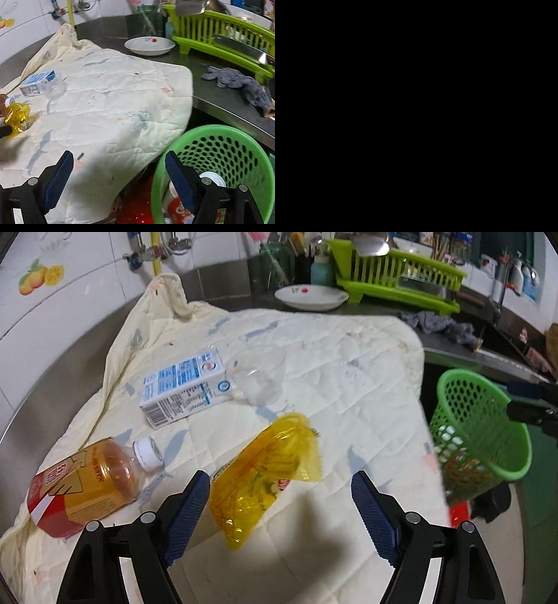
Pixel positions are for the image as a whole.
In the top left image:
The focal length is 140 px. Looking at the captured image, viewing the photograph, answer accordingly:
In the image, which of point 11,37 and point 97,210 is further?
point 11,37

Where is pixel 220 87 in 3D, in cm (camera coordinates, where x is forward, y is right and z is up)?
(32.1, 21.7, 6.2)

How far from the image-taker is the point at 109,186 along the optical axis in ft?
0.786

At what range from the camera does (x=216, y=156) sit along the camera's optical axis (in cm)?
31.5

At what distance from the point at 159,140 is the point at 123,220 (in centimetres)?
28.1

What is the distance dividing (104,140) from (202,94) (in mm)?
236

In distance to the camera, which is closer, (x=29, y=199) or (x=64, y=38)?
(x=29, y=199)

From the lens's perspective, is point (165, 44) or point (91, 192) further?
point (165, 44)

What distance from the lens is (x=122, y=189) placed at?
0.895 ft

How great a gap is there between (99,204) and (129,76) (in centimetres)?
29.3

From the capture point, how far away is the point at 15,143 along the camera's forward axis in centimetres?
21.2

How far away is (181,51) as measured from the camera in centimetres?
47.1

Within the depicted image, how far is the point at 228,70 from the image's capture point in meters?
0.321

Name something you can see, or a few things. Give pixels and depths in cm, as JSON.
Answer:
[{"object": "green basket", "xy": [235, 138], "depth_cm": 26.4}]

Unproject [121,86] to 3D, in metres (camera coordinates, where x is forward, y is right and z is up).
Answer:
(0.319, -0.035, 0.057)

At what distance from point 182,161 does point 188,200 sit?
0.834 ft

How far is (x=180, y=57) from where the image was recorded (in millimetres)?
447

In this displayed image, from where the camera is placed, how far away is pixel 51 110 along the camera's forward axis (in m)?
0.278
